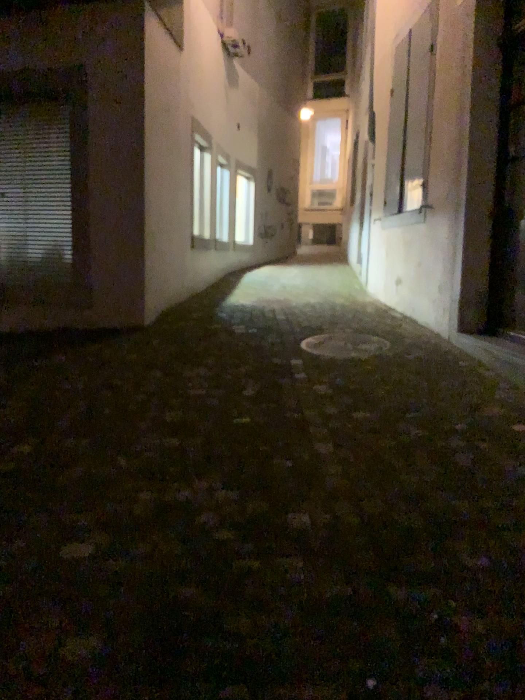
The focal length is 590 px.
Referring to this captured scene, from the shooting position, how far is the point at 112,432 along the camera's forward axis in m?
2.95

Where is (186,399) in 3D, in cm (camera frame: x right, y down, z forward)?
(-44, 33, 342)

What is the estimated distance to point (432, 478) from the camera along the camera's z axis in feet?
8.02

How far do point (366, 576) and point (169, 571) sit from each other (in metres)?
0.62

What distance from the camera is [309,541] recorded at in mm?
2016

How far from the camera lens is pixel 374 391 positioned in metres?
3.51

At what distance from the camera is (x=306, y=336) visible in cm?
482

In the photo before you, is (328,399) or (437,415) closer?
(437,415)

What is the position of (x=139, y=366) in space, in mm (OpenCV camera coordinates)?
(-845, 167, 4066)

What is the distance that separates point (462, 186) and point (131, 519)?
3590 millimetres

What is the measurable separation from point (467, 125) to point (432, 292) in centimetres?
134

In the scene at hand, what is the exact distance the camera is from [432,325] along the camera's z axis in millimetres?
4969

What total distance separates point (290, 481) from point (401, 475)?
0.48 meters

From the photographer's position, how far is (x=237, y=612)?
1668mm

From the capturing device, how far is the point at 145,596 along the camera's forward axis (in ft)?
5.67

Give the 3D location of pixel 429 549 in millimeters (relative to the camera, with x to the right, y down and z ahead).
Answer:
(562, 693, 1962)

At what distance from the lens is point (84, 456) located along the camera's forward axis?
266 centimetres

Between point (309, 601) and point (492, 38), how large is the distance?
4132mm

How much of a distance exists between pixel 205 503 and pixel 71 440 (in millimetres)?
933
